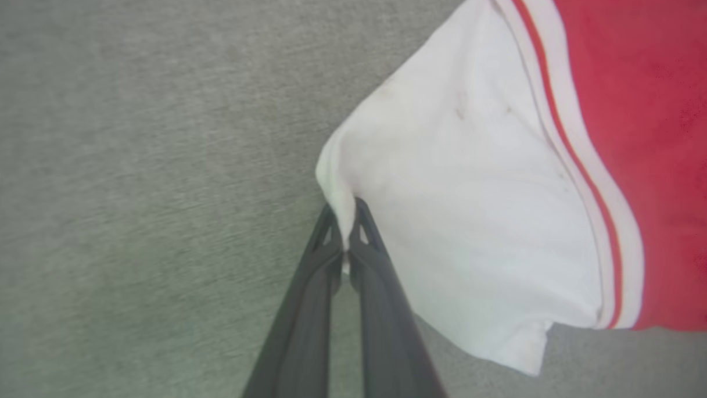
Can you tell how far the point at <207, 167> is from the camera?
Roughly 0.102 m from the viewpoint.

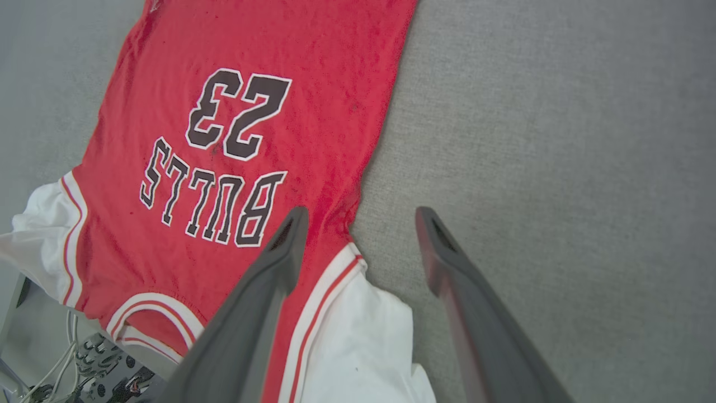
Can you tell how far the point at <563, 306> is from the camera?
Roughly 0.170 m from the viewpoint.

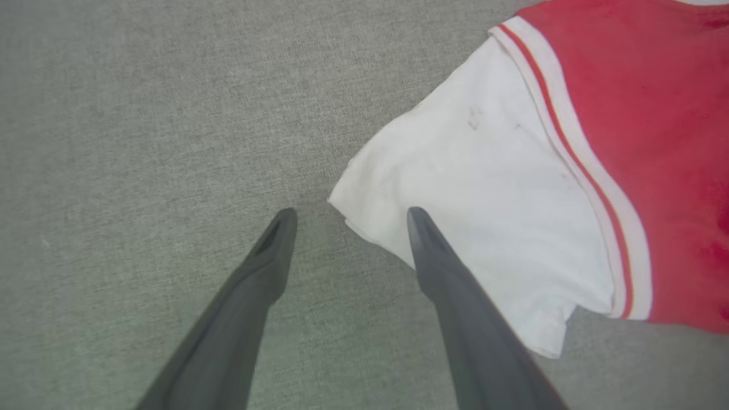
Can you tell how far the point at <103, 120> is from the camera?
Roughly 0.136 m from the viewpoint.

